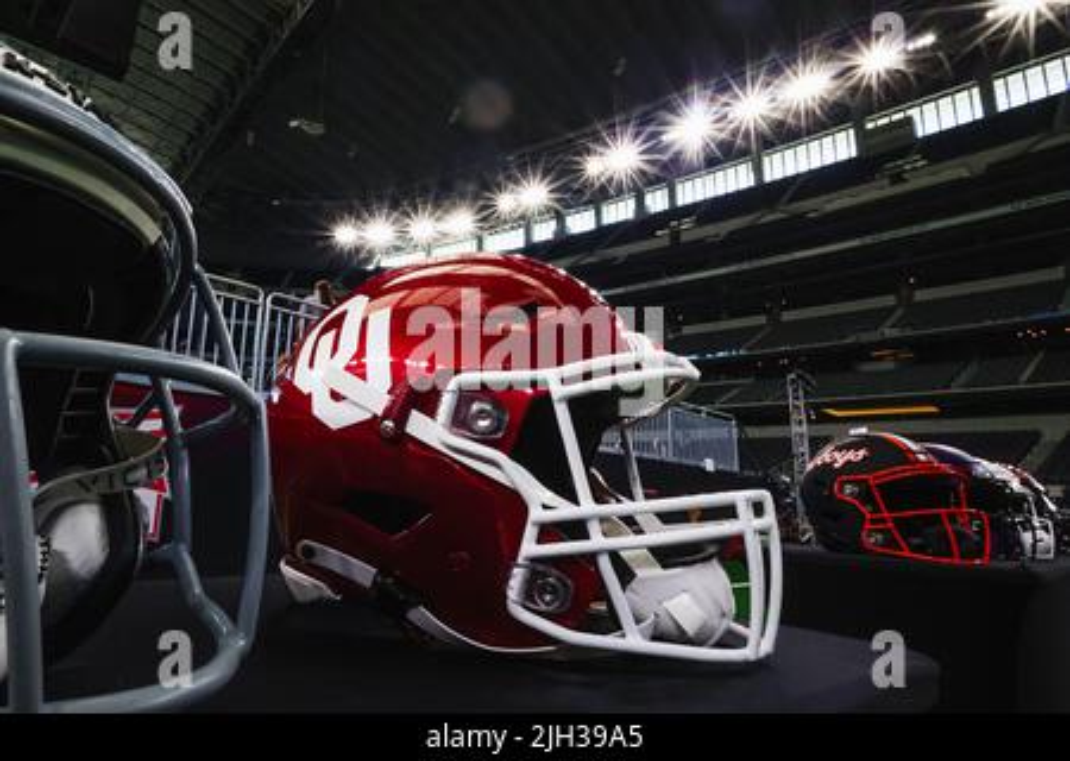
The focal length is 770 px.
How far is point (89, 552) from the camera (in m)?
0.533
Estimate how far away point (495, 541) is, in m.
0.662
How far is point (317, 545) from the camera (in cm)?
72.3
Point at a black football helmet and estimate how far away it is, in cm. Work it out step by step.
Pixel: (892, 502)
Edge pixels: (807, 472), (990, 538)
Size in the image = sqrt((990 - 807)^2 + (538 - 472)^2) = 195 px
True size: about 32.0 cm
Distance = focal length * true size / size in the image = 770 * 32.0 / 195 = 126.4 cm
